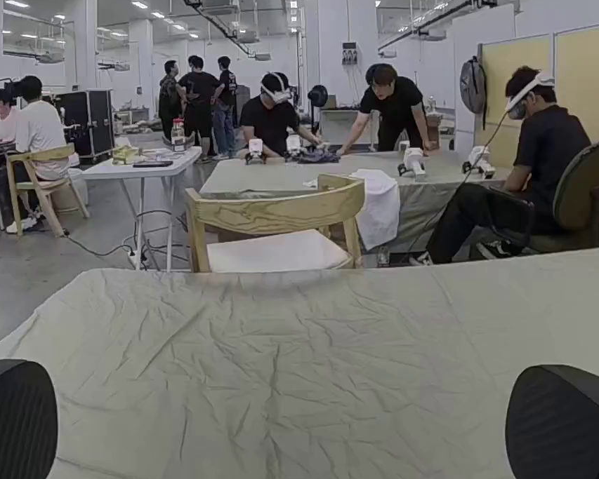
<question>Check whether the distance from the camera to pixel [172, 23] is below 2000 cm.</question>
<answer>Yes</answer>
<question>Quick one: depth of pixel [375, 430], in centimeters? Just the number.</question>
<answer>57.7</answer>
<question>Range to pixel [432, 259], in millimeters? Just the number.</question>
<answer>2091</answer>
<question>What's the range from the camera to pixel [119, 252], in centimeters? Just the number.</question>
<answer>249.2</answer>
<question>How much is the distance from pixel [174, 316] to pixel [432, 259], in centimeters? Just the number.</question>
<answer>155.7</answer>
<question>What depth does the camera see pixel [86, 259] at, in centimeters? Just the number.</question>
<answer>236.5</answer>
